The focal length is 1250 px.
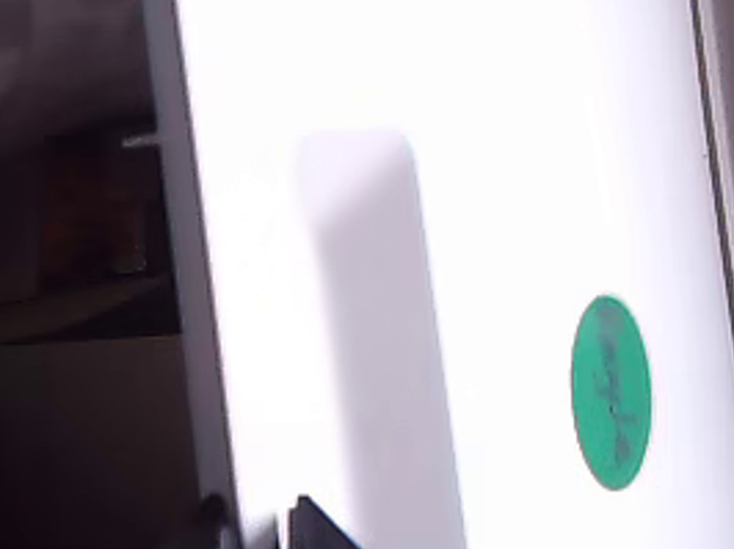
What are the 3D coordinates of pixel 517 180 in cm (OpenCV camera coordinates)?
(2.6, -1.7, 22.6)

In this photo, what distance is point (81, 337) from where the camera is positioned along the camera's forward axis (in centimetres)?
50.6

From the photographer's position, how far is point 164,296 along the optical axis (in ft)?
1.657

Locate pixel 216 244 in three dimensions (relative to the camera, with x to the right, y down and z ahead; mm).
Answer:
(-15, -3, 124)

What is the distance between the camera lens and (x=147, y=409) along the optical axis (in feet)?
1.673

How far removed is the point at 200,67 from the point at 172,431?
40.1 cm

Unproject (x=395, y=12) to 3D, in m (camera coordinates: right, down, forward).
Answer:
(0.005, -0.042, 0.204)

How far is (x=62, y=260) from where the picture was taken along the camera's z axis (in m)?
0.514

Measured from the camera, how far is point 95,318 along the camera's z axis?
0.510 meters

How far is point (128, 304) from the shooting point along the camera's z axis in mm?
510

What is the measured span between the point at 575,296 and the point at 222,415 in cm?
12.5

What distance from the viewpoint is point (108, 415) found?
515 mm

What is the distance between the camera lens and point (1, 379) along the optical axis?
51.3 cm

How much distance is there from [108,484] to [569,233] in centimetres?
34.0

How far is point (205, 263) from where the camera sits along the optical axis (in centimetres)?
12.4
